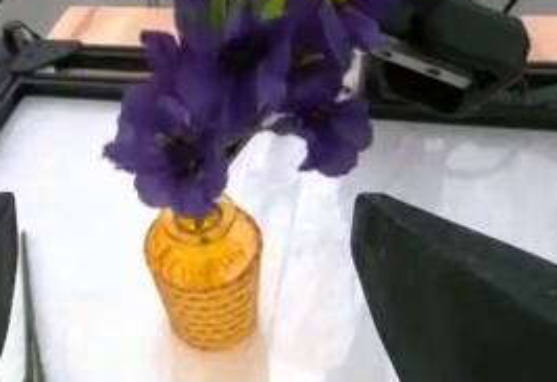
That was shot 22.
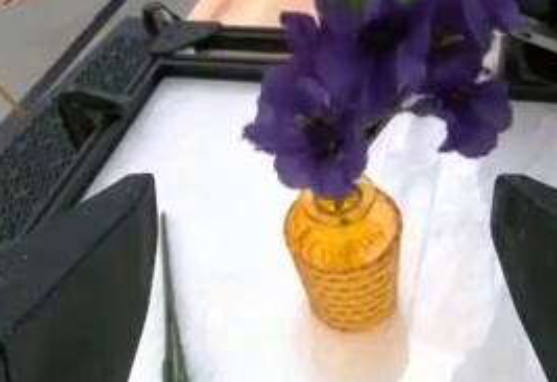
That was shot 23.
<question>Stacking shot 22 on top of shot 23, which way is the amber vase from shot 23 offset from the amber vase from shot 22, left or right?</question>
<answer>Right.</answer>
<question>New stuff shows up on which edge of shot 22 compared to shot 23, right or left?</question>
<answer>Right.</answer>
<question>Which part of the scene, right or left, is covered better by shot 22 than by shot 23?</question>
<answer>Right.</answer>
